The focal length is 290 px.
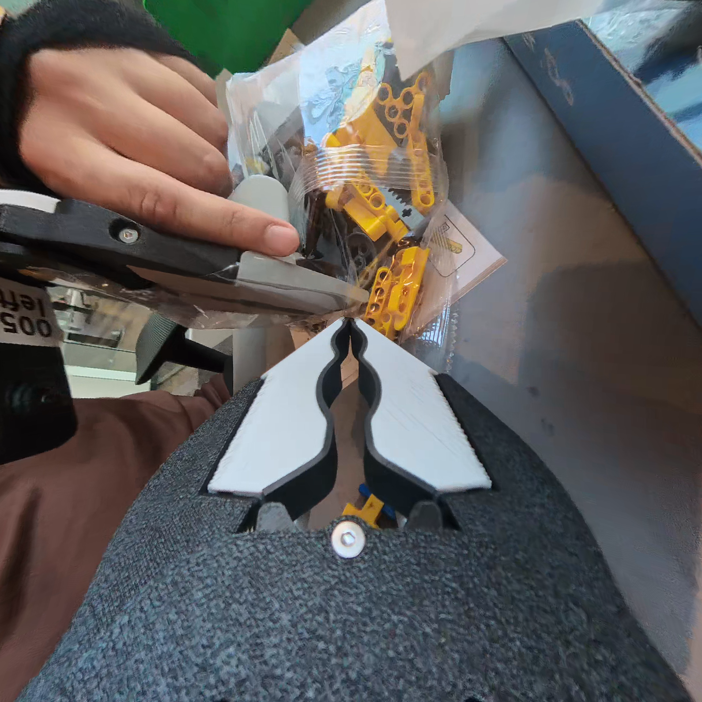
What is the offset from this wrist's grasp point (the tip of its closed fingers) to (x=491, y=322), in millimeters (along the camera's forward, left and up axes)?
(-28, -60, -2)

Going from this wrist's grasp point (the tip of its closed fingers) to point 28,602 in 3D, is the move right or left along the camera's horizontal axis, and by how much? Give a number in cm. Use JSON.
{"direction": "left", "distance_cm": 24.6}

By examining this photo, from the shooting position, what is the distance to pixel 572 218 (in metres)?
0.113

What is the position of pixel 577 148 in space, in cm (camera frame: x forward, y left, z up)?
(11.6, -8.9, 8.0)

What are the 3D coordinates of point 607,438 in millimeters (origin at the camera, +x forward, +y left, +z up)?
(96, -83, -28)

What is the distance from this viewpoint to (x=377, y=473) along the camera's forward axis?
0.237 feet

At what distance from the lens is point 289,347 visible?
21.1 cm

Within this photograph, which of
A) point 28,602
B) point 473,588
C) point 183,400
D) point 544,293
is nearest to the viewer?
point 473,588

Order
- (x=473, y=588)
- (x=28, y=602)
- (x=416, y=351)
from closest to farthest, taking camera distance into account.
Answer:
1. (x=473, y=588)
2. (x=416, y=351)
3. (x=28, y=602)

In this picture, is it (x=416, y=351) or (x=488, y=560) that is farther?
(x=416, y=351)

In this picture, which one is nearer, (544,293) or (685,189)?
(685,189)

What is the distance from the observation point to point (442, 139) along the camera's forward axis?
6.19 inches

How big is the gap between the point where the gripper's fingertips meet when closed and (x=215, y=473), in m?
0.100

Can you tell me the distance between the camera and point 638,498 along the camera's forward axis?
8.9 centimetres

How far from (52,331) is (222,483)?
0.496 ft

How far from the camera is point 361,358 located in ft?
0.344

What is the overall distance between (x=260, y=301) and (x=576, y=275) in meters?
0.129

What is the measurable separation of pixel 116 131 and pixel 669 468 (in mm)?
214

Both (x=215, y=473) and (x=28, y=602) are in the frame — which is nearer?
(x=215, y=473)

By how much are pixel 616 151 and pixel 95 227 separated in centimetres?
15.8

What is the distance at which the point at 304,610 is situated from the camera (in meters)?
0.043

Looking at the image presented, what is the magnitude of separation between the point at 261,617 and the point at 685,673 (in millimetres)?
116

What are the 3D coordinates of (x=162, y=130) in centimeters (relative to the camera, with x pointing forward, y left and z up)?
(11.2, 7.2, 8.4)

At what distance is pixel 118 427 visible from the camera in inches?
12.71

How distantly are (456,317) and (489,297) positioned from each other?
0.62 inches

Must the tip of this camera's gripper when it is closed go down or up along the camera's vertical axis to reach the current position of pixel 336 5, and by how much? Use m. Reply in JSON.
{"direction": "up", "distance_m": 0.280}

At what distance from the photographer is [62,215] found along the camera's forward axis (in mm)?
97
